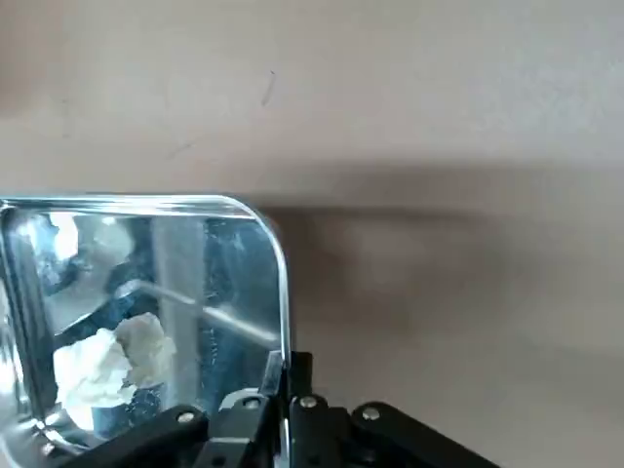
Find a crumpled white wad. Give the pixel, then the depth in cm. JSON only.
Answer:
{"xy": [115, 355], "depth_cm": 21.5}

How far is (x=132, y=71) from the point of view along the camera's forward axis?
0.270 m

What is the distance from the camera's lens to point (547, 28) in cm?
16.3

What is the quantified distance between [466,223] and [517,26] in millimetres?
92

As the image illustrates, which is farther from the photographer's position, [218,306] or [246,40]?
[246,40]

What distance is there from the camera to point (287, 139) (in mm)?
229

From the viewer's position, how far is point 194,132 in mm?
258

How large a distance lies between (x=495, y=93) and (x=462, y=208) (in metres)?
0.057

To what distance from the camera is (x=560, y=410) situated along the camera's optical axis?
7.66 inches

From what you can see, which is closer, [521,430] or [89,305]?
[521,430]

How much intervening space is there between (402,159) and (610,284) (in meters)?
0.114

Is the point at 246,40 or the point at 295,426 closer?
the point at 295,426

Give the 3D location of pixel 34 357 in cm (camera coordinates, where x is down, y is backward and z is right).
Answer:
(8.0, -24.5, -18.2)

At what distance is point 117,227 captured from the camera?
0.700 feet

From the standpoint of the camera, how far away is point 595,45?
0.158 m

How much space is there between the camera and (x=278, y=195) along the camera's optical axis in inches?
9.43

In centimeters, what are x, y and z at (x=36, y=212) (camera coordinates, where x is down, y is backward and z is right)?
(-1.4, -22.5, -16.6)

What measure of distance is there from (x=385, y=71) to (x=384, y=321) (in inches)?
5.52
